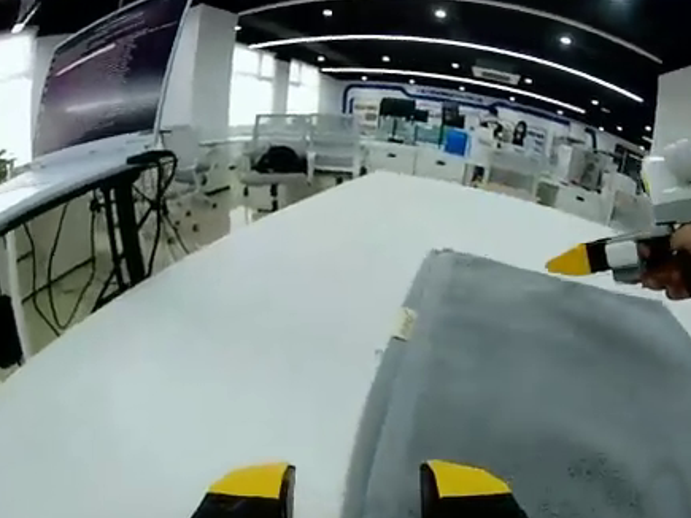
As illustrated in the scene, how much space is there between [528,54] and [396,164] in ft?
11.97

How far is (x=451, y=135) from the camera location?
329.0 centimetres

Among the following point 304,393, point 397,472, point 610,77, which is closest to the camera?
point 397,472

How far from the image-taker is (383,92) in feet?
21.05

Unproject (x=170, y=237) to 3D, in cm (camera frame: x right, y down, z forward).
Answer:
(-148.0, -22.8, 259.9)

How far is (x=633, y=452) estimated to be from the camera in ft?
0.42

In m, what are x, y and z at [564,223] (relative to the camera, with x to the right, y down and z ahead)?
(0.567, -0.115, 0.750)

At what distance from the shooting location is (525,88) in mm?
5474

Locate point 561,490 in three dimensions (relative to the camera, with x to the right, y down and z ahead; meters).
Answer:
(0.111, 0.115, 0.116)

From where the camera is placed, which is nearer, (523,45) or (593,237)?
(593,237)

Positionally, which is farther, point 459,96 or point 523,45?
point 459,96

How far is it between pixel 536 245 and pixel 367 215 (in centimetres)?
29.1

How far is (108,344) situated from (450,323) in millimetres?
277

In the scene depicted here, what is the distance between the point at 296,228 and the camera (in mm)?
471

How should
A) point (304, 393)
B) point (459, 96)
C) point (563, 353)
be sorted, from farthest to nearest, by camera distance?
point (459, 96) > point (563, 353) > point (304, 393)

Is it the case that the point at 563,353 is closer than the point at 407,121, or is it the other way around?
the point at 563,353

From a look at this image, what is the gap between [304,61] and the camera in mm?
6001

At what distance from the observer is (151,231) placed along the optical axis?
2.69 meters

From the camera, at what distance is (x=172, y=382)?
0.18 metres

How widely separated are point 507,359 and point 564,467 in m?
0.10

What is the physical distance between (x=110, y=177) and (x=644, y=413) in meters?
0.53

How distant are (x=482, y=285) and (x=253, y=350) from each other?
0.24 m

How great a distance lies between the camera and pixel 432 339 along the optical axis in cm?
24.2
